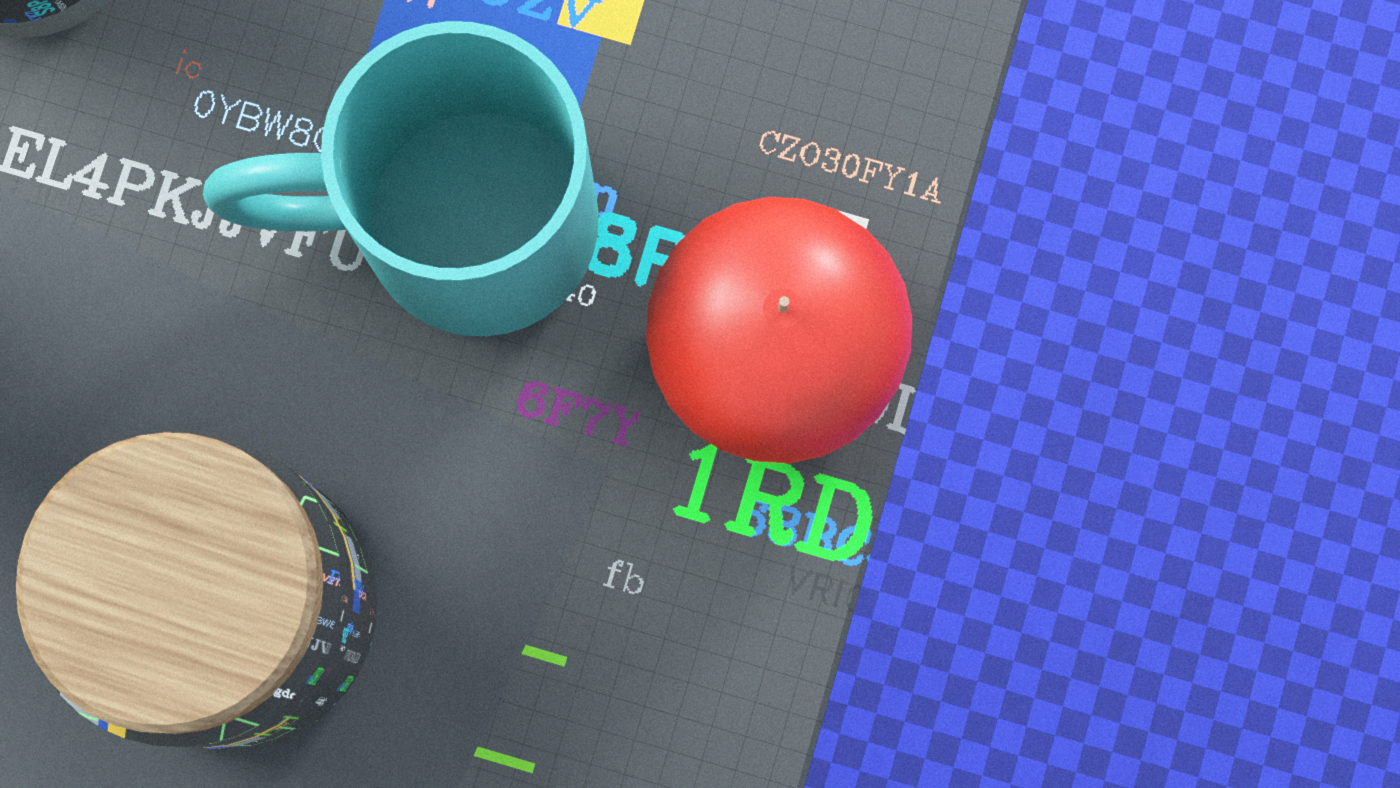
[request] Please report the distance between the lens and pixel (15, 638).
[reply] About 722 mm.
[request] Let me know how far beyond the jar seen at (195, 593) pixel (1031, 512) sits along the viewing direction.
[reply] 1029 mm behind.
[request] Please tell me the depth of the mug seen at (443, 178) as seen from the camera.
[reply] Its depth is about 737 mm.
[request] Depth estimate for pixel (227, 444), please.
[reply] About 629 mm from the camera.
